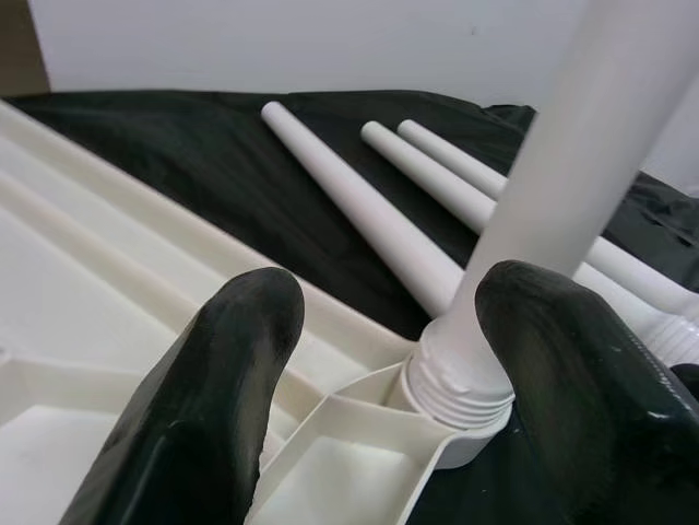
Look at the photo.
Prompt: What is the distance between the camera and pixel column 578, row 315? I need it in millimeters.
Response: 69 mm.

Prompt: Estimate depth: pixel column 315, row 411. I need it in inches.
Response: Around 8 in.

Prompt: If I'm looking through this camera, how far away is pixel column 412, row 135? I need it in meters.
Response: The depth is 0.54 m.

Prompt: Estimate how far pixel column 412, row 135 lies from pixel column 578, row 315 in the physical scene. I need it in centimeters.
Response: It's about 50 cm.

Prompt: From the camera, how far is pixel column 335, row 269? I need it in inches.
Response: Estimated at 14 in.

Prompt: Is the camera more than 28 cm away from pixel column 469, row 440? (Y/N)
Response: N

